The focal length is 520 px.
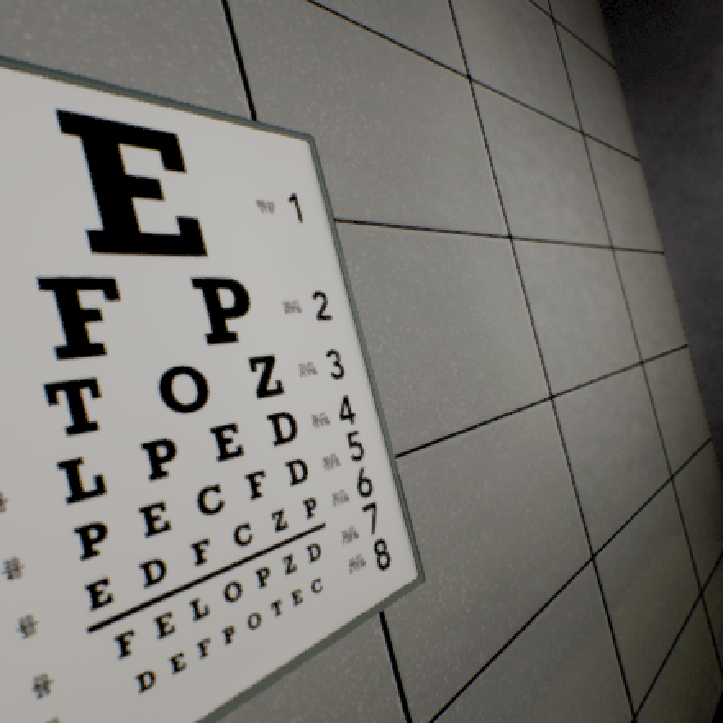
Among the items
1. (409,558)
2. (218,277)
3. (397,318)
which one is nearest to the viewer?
(218,277)

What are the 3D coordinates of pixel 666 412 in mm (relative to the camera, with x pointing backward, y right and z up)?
(-2123, 1319, -221)

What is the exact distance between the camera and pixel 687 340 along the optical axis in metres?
2.52

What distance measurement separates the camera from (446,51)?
153 cm

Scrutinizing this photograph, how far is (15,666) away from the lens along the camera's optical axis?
1.93 ft

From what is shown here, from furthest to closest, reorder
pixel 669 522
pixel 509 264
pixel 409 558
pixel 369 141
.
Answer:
pixel 669 522, pixel 509 264, pixel 369 141, pixel 409 558

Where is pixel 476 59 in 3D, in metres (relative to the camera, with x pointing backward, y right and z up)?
(-1.64, 0.36, 0.92)

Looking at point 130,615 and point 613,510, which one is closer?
point 130,615

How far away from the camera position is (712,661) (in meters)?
1.89

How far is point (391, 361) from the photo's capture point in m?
1.09

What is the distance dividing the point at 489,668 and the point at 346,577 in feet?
1.50

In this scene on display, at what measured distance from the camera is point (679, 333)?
248 centimetres

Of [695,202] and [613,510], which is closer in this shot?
[613,510]

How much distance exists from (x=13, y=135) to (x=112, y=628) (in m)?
0.62

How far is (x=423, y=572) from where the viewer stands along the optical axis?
3.25 ft

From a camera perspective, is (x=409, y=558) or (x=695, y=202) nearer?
(x=409, y=558)

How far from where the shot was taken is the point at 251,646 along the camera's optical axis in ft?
2.47

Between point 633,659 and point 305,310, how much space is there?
57.8 inches

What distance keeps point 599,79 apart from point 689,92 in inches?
17.7

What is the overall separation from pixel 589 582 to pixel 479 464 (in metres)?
0.58

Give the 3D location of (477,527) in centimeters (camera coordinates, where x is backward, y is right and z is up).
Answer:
(-115, 27, -38)

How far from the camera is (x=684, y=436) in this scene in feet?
7.27

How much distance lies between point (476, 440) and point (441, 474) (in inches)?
6.1
